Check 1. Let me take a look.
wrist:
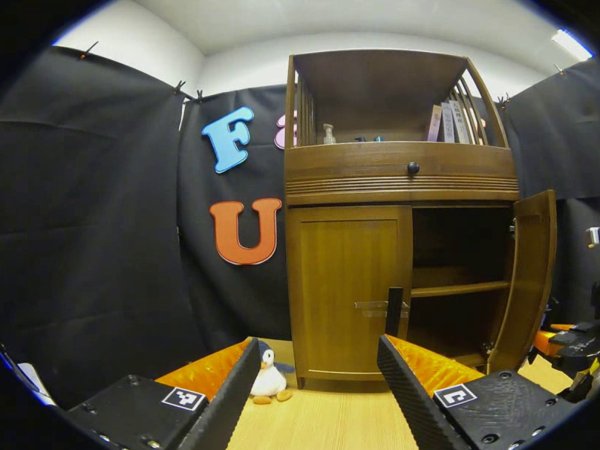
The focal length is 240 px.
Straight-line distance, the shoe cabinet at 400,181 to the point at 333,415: 67.3 centimetres.
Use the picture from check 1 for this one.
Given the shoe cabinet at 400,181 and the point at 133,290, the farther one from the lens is the point at 133,290.
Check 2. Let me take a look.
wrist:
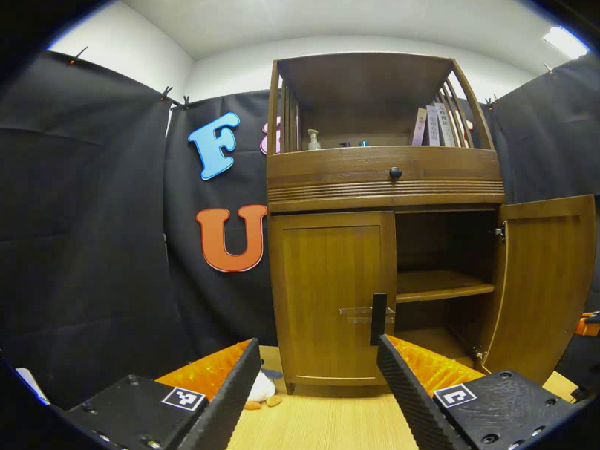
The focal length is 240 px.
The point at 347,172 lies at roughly 48.1 centimetres from the camera.
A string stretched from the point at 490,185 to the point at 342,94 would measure 60.9 centimetres.
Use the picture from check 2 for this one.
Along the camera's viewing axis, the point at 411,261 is 74.0 centimetres out.
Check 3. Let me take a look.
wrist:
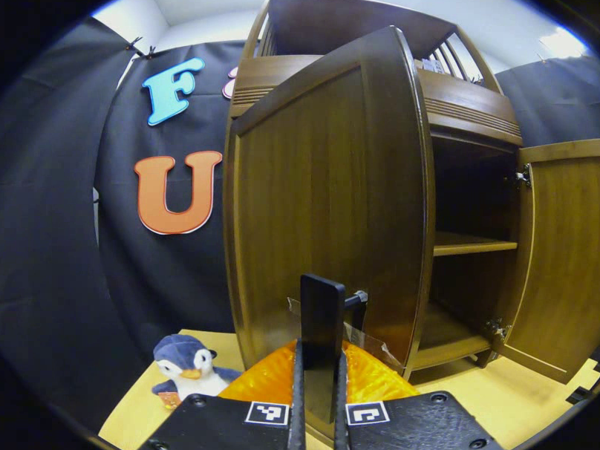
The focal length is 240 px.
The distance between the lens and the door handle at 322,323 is 11.4 centimetres.
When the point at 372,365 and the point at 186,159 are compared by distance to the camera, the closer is the point at 372,365.
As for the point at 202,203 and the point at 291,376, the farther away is the point at 202,203.
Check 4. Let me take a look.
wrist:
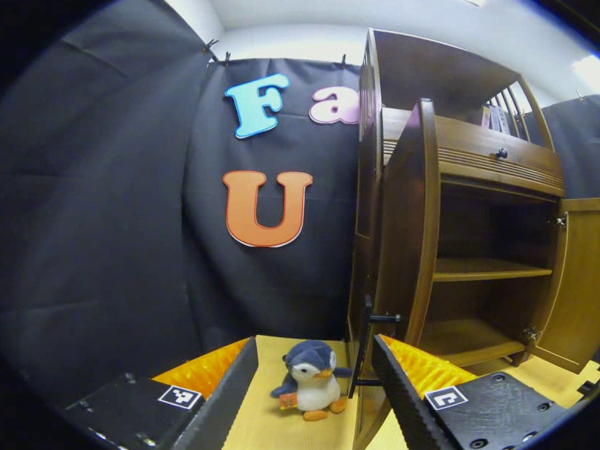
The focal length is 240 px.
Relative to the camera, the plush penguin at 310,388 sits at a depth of 31.8 centimetres.
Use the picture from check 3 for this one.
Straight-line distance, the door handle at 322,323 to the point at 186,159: 74.3 centimetres.
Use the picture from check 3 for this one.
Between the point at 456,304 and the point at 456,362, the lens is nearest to the point at 456,362.
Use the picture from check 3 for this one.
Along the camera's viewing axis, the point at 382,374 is 8.6 centimetres out.
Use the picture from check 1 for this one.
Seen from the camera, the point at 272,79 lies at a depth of 97.2 centimetres.
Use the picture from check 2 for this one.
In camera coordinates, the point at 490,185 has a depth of 40.4 centimetres.
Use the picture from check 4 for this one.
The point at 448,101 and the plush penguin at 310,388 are 112.6 centimetres apart.
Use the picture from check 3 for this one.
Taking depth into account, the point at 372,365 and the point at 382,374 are 1.1 centimetres apart.
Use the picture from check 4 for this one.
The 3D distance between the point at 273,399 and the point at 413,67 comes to 115.1 centimetres.
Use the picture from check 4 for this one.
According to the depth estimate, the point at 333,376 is 34.4 centimetres from the camera.
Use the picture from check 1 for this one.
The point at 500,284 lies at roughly 39.8 centimetres from the camera.
